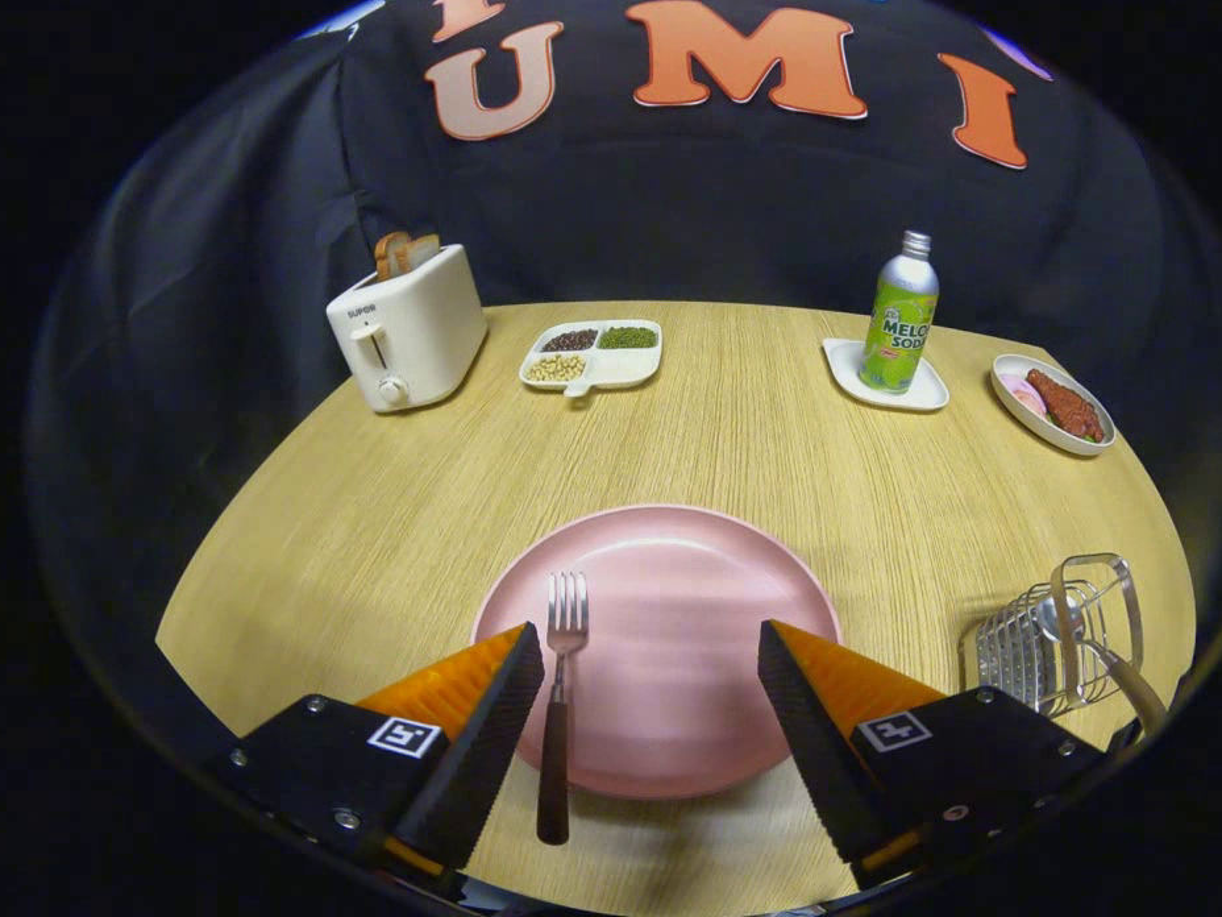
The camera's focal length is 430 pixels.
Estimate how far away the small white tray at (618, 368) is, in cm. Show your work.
Actual size ≈ 16.0 cm
Edge pixels: (521, 364), (660, 352)
Size in the image = √((660 − 521)² + (364 − 352)²) = 140 px
Distance from the camera = focal length × actual size ÷ size in the image = 430 × 16.0 ÷ 140 = 49.1 cm
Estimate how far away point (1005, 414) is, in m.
0.371
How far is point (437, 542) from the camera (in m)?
0.293
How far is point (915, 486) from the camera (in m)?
0.306
